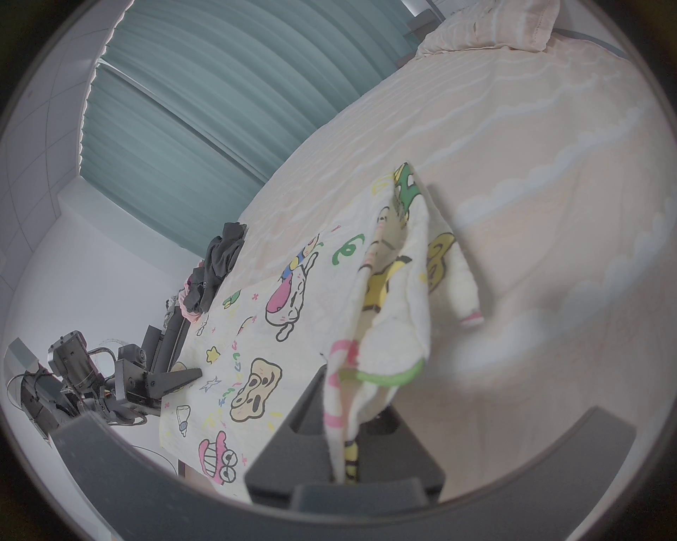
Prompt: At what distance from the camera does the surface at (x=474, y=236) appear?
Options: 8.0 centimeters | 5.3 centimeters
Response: 8.0 centimeters

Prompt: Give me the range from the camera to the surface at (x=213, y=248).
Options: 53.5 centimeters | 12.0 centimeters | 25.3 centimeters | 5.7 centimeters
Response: 53.5 centimeters

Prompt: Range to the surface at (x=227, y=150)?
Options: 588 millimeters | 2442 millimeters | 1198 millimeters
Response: 1198 millimeters

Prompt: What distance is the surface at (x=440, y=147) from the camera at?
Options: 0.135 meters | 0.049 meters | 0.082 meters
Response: 0.135 meters

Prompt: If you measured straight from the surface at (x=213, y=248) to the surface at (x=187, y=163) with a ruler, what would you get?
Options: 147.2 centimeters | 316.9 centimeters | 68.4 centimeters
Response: 147.2 centimeters

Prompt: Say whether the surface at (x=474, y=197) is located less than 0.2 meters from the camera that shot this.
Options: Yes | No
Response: Yes

